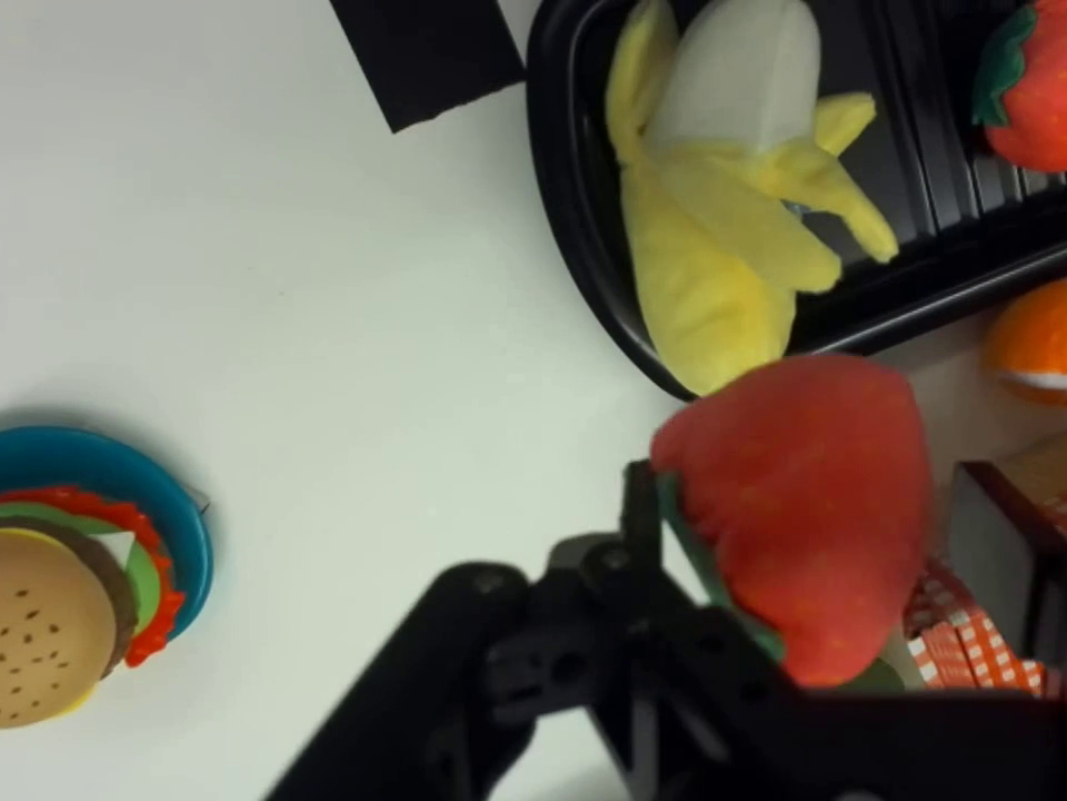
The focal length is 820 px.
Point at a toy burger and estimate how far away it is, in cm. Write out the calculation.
Position in the image: (73, 549)
Opposite edges: (74, 429), (74, 708)
Size in pixels = 708 − 429 = 279 px
Actual size ≈ 9.5 cm
Distance = focal length × actual size / size in pixels = 820 × 9.5 / 279 = 27.9 cm
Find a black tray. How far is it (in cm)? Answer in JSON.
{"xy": [1001, 226], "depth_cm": 30.7}
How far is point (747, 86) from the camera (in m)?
0.242
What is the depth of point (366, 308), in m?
0.295
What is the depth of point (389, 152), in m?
0.279
